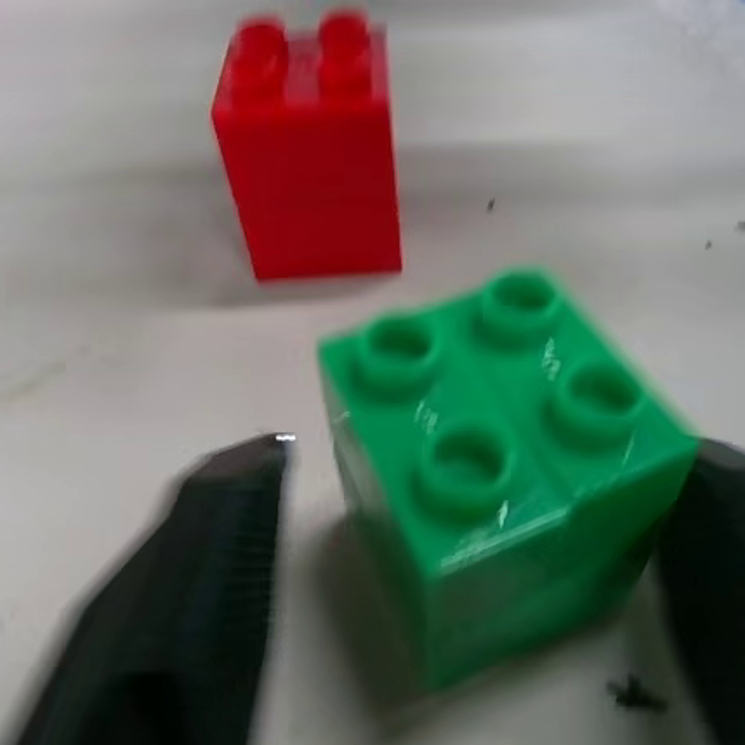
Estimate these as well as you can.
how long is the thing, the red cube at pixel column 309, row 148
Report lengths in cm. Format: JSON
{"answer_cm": 4.7}
